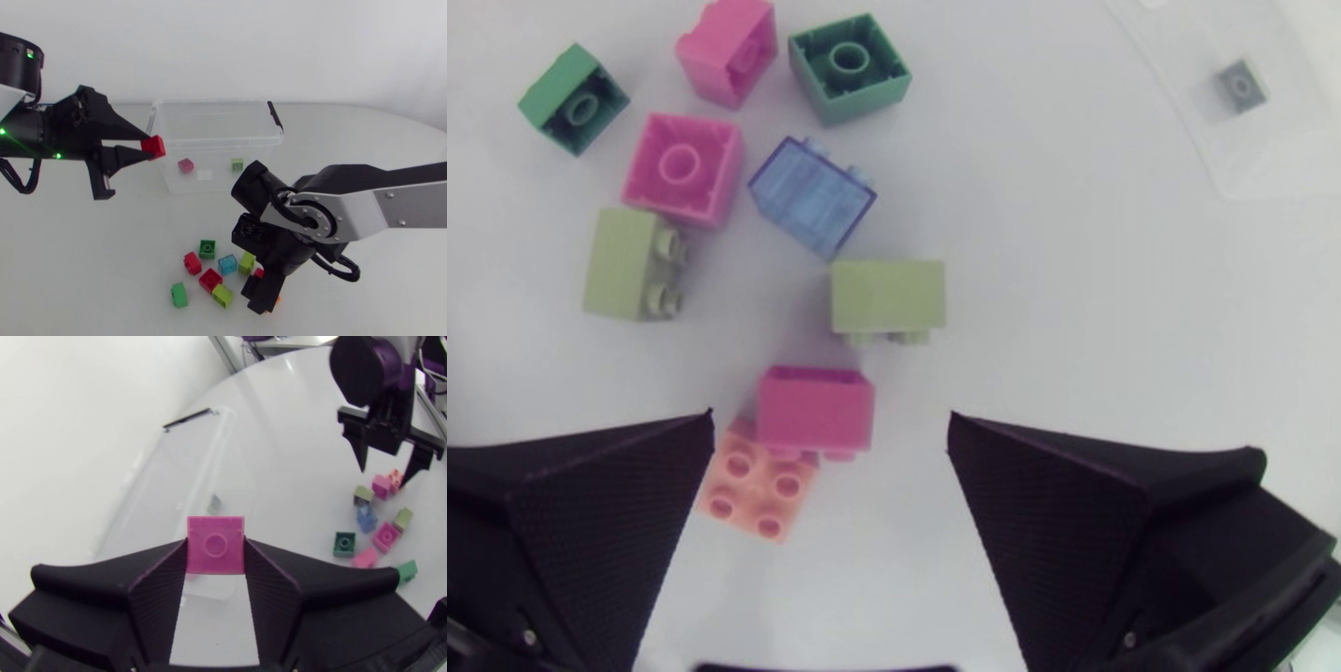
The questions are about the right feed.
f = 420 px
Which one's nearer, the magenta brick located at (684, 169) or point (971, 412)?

The magenta brick located at (684, 169).

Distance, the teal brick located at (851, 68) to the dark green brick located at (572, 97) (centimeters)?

Just about 10.1 centimeters.

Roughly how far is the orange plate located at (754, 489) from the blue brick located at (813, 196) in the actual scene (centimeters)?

About 8.9 centimeters.

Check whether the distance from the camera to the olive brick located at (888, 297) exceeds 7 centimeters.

yep

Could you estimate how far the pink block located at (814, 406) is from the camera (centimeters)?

Around 11.1 centimeters.

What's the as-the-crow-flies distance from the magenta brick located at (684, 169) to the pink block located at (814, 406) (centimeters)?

Around 8.4 centimeters.

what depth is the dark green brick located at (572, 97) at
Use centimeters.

About 9.7 centimeters.

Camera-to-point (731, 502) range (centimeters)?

I'd estimate 11.6 centimeters.

